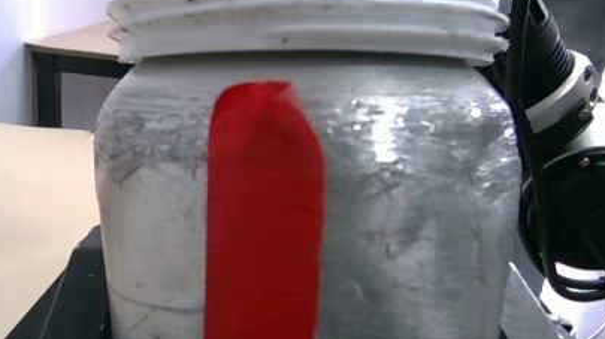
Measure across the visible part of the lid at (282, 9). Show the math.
Actual span ≈ 4.2 cm
Edges: (109, 7), (498, 12)
Apparent span = √((498 − 109)² + (12 − 7)²) = 389 px
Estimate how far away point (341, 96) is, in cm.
5.7
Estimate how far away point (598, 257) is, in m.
0.297
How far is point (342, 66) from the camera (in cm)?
5.8
